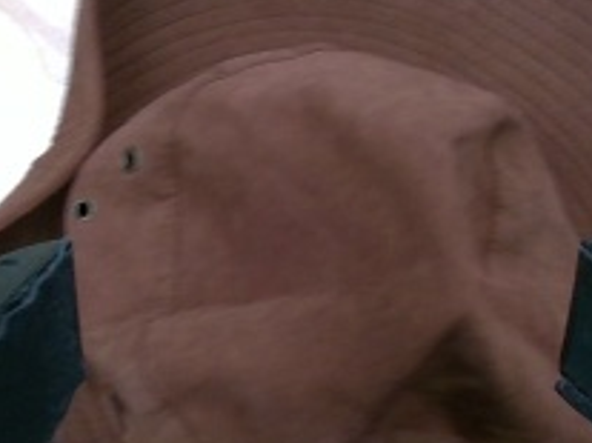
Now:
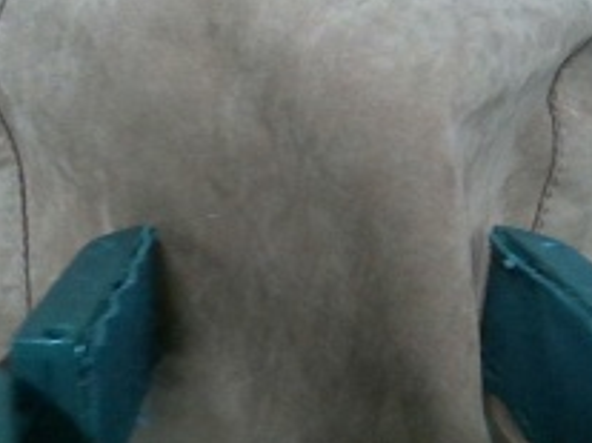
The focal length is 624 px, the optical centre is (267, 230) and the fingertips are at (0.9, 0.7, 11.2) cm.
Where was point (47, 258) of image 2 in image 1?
[192, 256]
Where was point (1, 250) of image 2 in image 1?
[158, 254]
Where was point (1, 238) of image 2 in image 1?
[159, 246]
